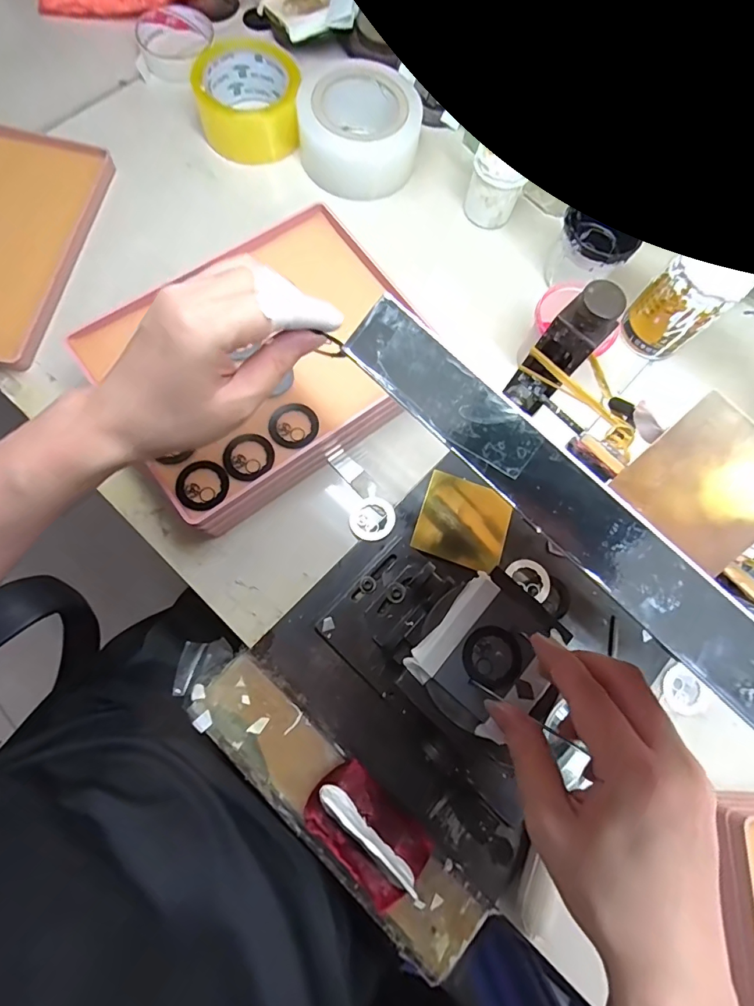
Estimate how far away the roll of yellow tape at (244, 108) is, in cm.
47.9
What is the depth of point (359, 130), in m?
0.44
